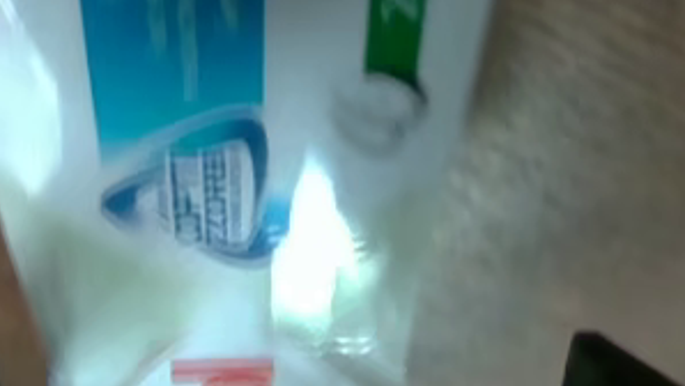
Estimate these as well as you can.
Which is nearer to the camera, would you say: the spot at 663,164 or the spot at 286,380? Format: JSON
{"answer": "spot at 286,380"}
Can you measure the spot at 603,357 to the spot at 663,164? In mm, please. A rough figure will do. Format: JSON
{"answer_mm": 39}
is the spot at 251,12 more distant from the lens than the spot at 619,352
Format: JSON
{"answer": false}
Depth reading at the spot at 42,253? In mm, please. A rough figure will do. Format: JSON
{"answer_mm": 76}
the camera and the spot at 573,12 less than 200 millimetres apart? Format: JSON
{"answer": true}
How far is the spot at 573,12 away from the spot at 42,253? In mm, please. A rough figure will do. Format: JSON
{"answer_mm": 71}
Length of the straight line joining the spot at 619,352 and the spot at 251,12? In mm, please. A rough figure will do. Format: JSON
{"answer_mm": 60}
